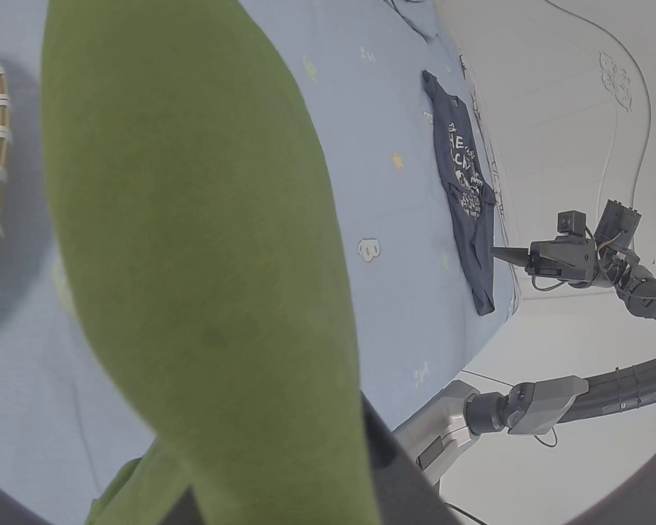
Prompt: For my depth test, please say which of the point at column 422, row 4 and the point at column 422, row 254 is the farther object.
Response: point at column 422, row 4

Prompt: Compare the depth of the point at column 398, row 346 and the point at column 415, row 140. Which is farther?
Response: point at column 415, row 140

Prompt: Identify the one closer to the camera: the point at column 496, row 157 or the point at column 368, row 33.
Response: point at column 368, row 33

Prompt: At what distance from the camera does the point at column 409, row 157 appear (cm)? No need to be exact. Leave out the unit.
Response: 50

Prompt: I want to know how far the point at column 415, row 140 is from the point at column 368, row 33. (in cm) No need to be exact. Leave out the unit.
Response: 28

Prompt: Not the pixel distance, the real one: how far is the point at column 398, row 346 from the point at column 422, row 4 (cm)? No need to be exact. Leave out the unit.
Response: 99

